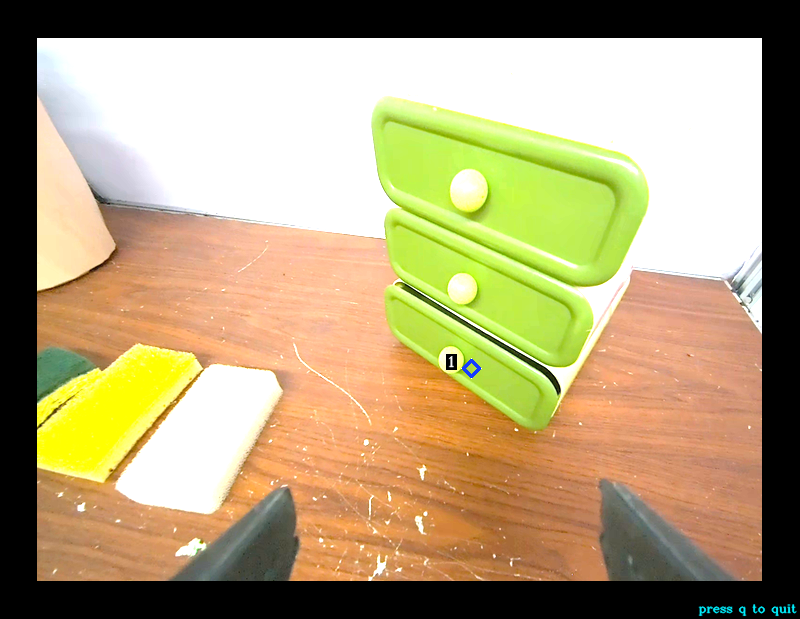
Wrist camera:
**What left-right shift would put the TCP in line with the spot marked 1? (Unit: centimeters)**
3.3cm to the right

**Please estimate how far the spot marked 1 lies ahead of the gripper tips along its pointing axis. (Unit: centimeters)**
19.0cm

